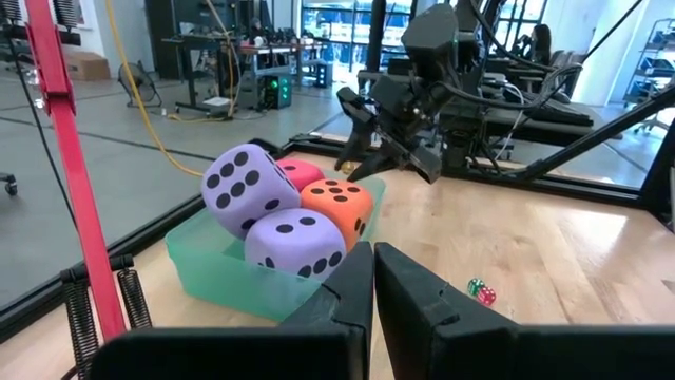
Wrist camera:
> Using the camera axes x right, y down, z forward, what are the x, y, z coordinates of the big dice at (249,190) in meters?
(-0.093, -0.003, 0.348)
